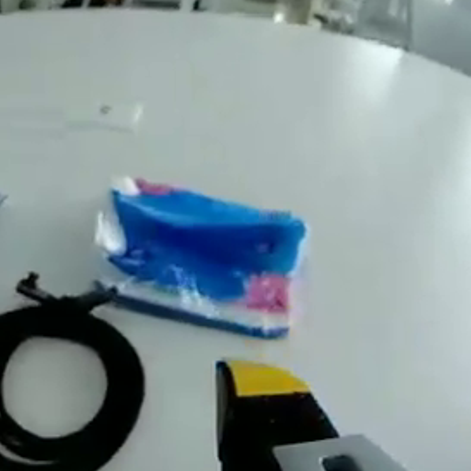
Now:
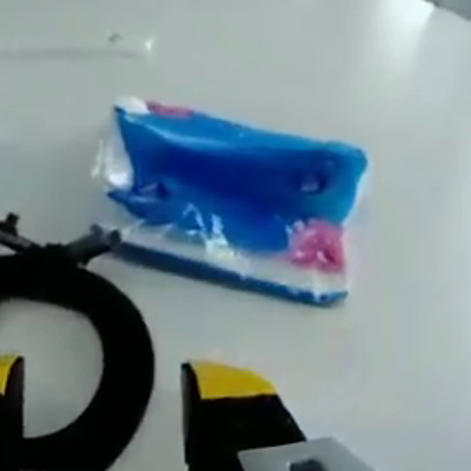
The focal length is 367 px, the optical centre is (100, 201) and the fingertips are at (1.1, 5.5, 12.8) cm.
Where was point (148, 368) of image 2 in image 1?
[140, 388]
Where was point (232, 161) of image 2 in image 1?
[202, 231]
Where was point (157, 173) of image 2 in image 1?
[145, 241]
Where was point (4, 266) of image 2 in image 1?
[28, 313]
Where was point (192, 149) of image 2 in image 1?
[172, 224]
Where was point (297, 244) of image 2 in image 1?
[252, 292]
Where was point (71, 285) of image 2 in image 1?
[82, 327]
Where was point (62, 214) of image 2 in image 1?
[70, 272]
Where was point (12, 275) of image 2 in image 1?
[35, 319]
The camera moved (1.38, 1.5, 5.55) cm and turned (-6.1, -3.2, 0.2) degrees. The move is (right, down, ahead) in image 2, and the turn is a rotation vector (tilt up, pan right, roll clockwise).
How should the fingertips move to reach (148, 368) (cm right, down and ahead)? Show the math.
Match in image 1: (140, 388)
Lens distortion: too large to triangulate
Depth by eye: about 12.9 cm
Right of the camera: about 1.9 cm
Down from the camera: about 6.4 cm
Offset = (right, down, depth) - fingertips = (1.9, 6.4, 12.9) - (1.1, 5.5, 12.8) = (0.8, 0.9, 0.1) cm
Would closing now pinch that exact spot? yes
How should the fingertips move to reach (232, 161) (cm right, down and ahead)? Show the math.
Match in image 1: (202, 231)
Lens distortion: too large to triangulate
Depth by eye: about 16.7 cm
Right of the camera: about 6.3 cm
Down from the camera: about -1.9 cm
Offset = (right, down, depth) - fingertips = (6.3, -1.9, 16.7) - (1.1, 5.5, 12.8) = (5.2, -7.4, 3.9) cm
Would closing now pinch that exact spot? no
